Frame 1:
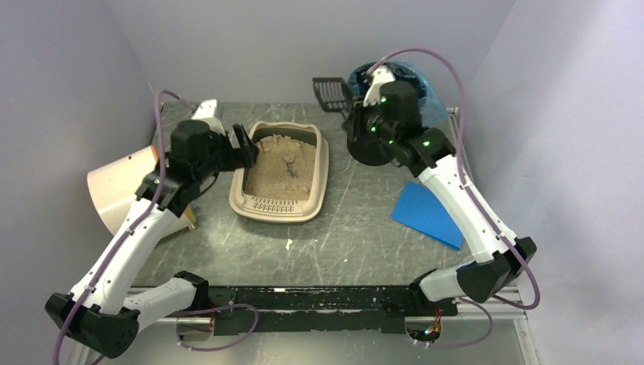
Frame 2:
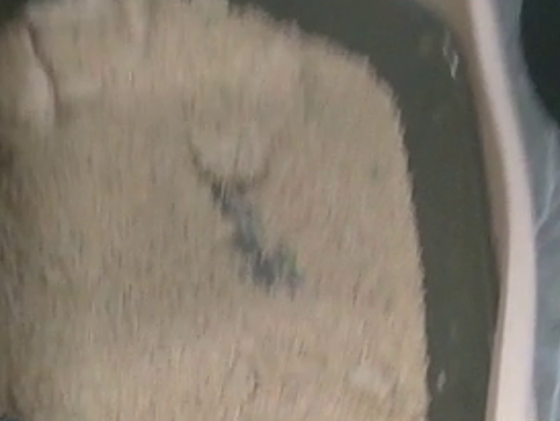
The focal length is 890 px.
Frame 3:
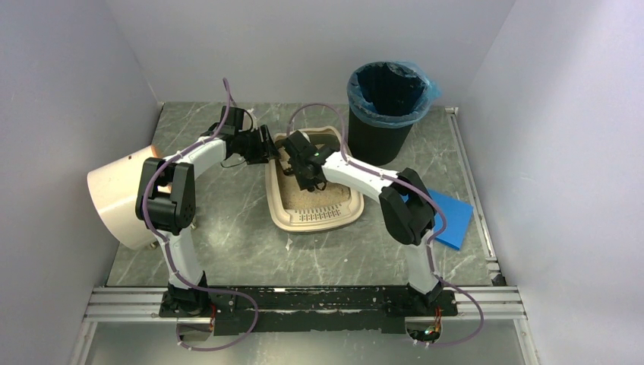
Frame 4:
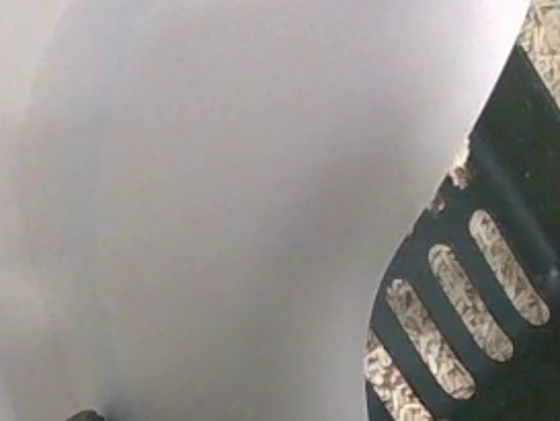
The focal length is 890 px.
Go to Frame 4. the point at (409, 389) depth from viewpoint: 225 millimeters
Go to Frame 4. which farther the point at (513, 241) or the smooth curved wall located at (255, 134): The point at (513, 241)
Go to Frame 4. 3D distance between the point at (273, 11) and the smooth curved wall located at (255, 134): 16 millimeters
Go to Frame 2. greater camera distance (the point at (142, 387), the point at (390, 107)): The point at (390, 107)
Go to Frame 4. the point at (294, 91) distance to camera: 121 millimeters
